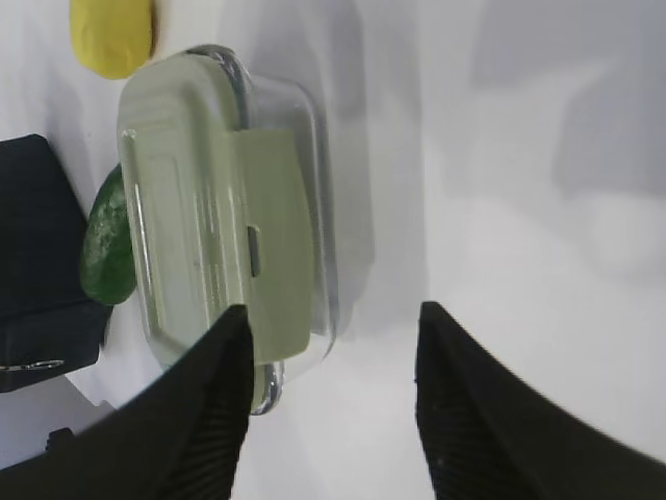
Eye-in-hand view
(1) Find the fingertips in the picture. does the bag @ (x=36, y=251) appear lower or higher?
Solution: higher
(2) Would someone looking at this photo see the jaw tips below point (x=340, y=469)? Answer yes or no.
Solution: no
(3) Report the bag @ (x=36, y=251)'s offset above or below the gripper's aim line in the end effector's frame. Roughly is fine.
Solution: down: 5 in
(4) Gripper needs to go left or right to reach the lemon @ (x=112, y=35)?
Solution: left
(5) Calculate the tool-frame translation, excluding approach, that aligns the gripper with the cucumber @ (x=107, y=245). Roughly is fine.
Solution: left: 6 in, then down: 3 in
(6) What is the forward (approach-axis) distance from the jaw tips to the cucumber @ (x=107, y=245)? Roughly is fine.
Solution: 9 in
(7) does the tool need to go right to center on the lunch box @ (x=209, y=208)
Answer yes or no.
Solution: no
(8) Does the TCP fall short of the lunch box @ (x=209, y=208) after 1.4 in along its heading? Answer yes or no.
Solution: yes
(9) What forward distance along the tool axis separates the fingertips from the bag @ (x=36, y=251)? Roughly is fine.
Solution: 12 in
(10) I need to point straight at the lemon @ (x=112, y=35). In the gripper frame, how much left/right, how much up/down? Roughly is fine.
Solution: left: 5 in, then up: 2 in
